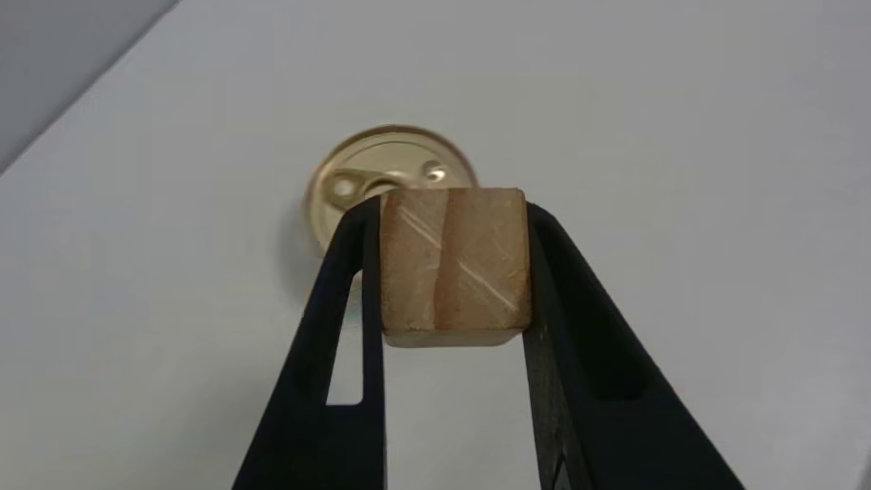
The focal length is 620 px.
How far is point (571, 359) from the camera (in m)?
0.080
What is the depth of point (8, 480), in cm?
24.9
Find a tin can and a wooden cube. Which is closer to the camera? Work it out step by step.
Tin can: pixel (393, 158), depth ≈ 24.3 cm
Wooden cube: pixel (453, 230), depth ≈ 10.5 cm
Depths: 10.5 < 24.3
Answer: wooden cube
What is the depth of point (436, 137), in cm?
24.4
